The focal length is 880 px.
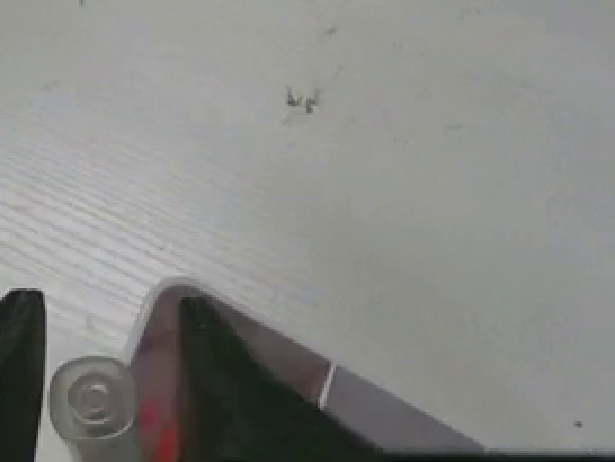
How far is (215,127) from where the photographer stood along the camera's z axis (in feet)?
1.169

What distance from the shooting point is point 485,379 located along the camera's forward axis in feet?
1.144

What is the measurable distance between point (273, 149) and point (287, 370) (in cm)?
15.2

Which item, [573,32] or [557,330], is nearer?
[557,330]

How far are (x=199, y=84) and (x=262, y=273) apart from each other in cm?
8.3

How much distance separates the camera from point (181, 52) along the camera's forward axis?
36.3 centimetres

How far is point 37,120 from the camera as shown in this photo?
34.0 cm

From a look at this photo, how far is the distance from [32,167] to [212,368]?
0.823 ft

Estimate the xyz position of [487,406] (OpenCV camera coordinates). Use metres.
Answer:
(0.065, 0.065, 0.346)

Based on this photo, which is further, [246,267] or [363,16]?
[363,16]

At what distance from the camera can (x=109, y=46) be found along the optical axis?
35.7 centimetres

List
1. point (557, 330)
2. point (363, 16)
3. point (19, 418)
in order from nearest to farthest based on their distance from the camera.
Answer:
point (19, 418) < point (557, 330) < point (363, 16)

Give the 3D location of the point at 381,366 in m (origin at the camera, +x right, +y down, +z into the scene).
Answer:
(0.027, 0.050, 0.341)

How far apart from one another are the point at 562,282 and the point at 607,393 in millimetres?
44

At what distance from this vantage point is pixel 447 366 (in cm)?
34.7

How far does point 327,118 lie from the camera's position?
0.368 m

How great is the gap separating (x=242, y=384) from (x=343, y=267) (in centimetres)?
24.9

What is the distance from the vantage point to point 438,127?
378 millimetres

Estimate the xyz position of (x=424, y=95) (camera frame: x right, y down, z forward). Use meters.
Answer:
(0.047, -0.057, 0.381)

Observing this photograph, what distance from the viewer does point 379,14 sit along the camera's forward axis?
0.389 metres

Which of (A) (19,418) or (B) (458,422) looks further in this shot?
(B) (458,422)

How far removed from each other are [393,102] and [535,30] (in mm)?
75

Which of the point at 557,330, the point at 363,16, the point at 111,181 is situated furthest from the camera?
the point at 363,16
